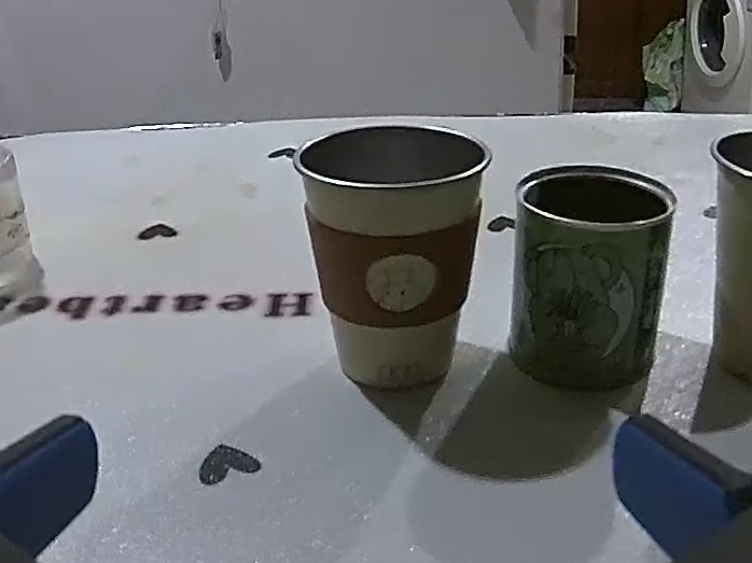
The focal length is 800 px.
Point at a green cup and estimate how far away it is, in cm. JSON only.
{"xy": [569, 247], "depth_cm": 32.3}
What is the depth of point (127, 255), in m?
0.490
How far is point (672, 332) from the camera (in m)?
0.383
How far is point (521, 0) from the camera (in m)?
1.277
